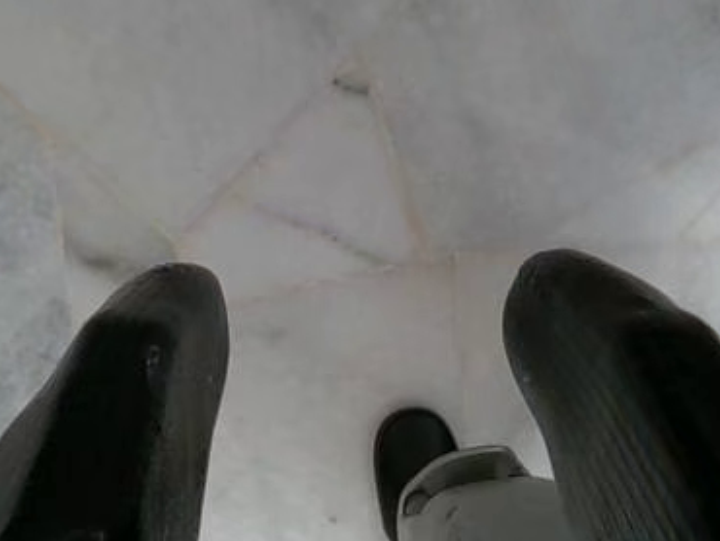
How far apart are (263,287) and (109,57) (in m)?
0.24

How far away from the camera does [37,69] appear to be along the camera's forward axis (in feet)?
2.19

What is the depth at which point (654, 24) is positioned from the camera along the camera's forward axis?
2.309 feet

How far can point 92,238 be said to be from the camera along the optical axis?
2.177ft

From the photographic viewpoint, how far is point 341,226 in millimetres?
676

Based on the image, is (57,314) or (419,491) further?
(57,314)

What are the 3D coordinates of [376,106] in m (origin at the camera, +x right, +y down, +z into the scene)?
(0.014, -0.143, 0.683)

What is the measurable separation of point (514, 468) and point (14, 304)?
18.80 inches

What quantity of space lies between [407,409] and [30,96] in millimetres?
423

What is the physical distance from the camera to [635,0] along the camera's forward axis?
2.308 ft

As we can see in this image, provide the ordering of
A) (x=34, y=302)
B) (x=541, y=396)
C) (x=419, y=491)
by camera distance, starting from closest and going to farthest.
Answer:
1. (x=541, y=396)
2. (x=419, y=491)
3. (x=34, y=302)

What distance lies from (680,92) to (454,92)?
199 millimetres

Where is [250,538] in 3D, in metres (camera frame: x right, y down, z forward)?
(-0.092, 0.222, 0.662)

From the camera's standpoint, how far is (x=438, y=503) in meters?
0.33

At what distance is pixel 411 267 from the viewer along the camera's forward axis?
0.68 metres

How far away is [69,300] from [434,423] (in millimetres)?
325

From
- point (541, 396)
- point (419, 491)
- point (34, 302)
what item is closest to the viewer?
point (541, 396)

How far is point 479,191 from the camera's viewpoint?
68.5cm

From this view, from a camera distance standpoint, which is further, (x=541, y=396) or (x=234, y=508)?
(x=234, y=508)

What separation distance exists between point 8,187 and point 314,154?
0.870 feet

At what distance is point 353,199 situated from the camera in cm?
67.7

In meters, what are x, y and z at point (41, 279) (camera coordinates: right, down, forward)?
(-0.271, 0.008, 0.660)

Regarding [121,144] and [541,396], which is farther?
[121,144]
